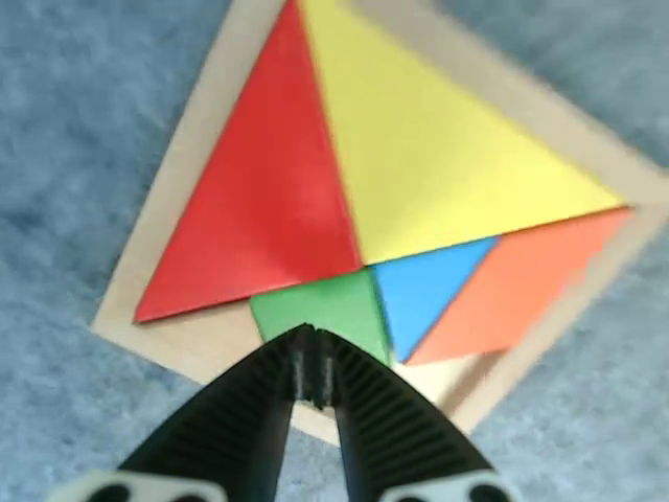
the square wooden tray located at [179, 339] camera depth (mm) = 142
viewer distance to the spot at [15, 153] (mm) = 128
depth of the large yellow triangle located at [439, 146] (mm) = 117
the spot at [465, 240] camera distance (mm) = 126
larger camera distance the spot at [178, 143] or the spot at [505, 347] = spot at [505, 347]
the large red triangle located at [262, 200] depth (from camera) (mm) = 124
the spot at [428, 173] camera range (mm) = 120
depth to the spot at [601, 142] (mm) = 116
